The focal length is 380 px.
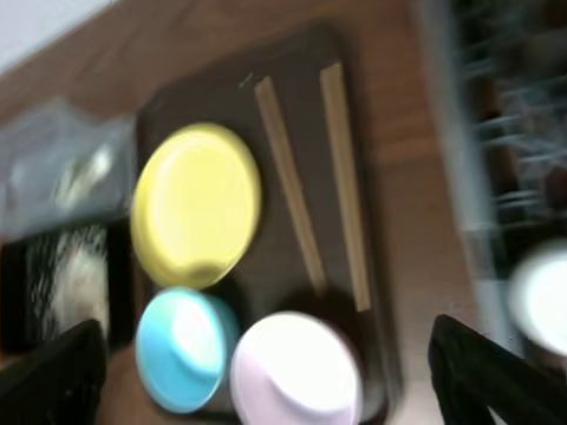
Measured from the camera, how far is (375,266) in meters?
0.351

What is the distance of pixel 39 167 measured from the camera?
24.37 inches

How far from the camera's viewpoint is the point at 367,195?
36.0 cm

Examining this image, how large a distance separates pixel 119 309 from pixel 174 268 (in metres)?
0.095

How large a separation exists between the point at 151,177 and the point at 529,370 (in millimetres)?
461

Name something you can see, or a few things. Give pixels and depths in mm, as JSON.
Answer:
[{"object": "yellow plate", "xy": [195, 203], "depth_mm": 452}]

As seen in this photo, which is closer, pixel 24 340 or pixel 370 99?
pixel 370 99

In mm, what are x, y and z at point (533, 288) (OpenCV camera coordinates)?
(132, 40, 210)

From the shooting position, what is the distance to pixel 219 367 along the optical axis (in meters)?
0.404

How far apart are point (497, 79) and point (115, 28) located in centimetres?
52.5

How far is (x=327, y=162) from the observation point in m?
0.381

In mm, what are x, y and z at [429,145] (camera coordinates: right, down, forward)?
(126, -58, 341)

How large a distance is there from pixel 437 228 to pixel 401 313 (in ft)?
0.261

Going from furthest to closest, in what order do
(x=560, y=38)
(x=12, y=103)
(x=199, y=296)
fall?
(x=12, y=103)
(x=199, y=296)
(x=560, y=38)

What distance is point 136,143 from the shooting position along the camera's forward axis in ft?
1.666

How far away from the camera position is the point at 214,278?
414 mm

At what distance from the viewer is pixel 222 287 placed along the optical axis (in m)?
0.426

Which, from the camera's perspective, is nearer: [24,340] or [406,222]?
[406,222]
